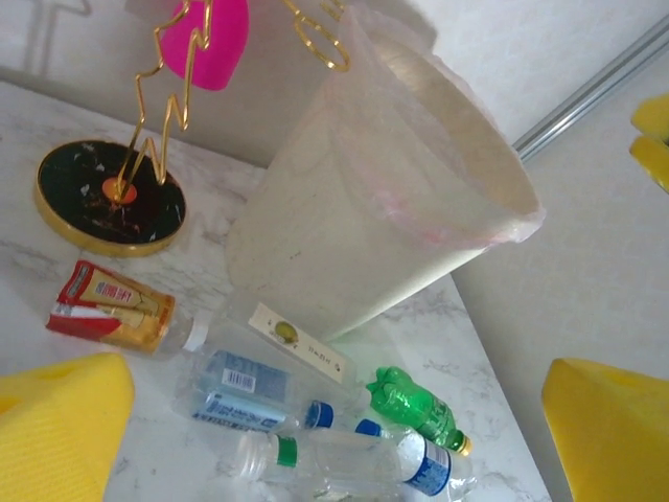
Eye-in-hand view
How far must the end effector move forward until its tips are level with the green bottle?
27.8 cm.
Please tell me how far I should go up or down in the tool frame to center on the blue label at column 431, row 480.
Down: 38.3 cm.
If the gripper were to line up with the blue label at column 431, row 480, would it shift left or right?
Right.
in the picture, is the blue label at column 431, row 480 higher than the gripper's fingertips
No.
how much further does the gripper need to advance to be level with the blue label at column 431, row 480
20.6 cm.
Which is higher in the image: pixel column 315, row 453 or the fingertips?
The fingertips.
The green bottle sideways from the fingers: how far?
Right: 7.7 cm.
